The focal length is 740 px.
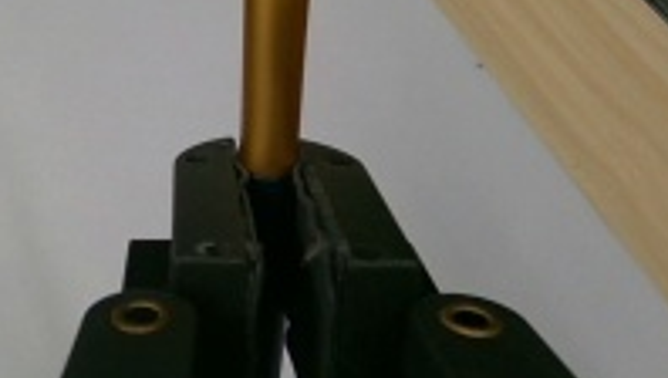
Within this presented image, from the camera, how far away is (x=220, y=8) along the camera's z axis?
318 millimetres

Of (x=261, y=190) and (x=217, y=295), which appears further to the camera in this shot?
(x=261, y=190)

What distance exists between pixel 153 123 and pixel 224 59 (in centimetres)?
4.2

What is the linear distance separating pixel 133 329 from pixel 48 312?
208 millimetres

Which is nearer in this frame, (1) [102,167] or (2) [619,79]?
(1) [102,167]

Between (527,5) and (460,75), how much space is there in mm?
77

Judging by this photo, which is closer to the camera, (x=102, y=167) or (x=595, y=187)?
(x=102, y=167)

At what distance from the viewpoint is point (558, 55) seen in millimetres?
362

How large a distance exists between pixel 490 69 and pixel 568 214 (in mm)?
84

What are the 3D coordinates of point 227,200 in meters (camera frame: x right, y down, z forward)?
(-0.013, 0.001, 0.089)

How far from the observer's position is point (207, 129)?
11.54 inches

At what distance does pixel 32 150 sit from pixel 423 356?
0.812 feet

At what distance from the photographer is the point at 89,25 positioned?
0.308 meters

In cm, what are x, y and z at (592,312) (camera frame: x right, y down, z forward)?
(9.0, 4.3, 28.8)

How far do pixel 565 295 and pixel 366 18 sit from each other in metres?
0.136

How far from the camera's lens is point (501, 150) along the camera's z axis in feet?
1.009

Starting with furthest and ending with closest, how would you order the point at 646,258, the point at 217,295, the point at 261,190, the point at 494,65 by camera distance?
the point at 494,65, the point at 646,258, the point at 261,190, the point at 217,295

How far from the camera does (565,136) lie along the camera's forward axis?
345mm

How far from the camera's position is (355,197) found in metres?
0.092

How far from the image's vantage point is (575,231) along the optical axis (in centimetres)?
29.9

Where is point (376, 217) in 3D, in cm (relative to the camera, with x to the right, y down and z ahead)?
(0.4, 0.3, 8.8)

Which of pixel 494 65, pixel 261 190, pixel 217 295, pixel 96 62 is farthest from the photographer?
pixel 494 65

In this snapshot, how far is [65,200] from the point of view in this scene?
0.274 meters
